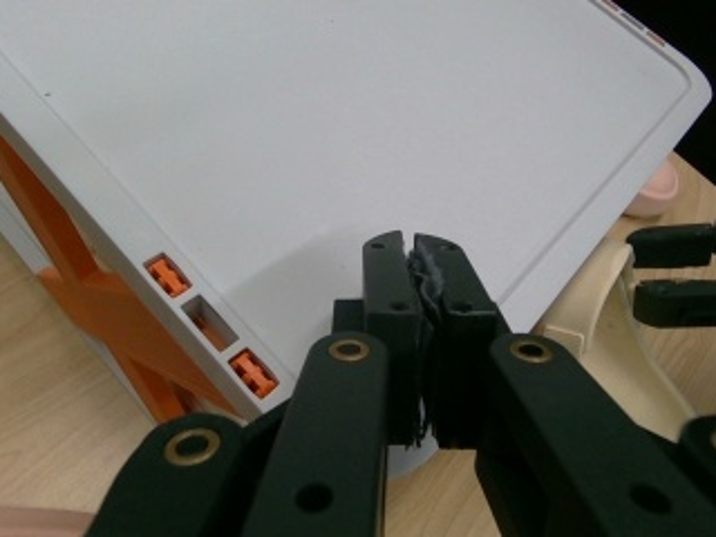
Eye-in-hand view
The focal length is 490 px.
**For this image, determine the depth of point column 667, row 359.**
355 millimetres

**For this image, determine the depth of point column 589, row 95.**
183 millimetres

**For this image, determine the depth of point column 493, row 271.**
126 millimetres

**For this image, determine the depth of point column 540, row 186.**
148 millimetres

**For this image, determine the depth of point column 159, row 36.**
135 millimetres

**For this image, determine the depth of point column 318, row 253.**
114 millimetres

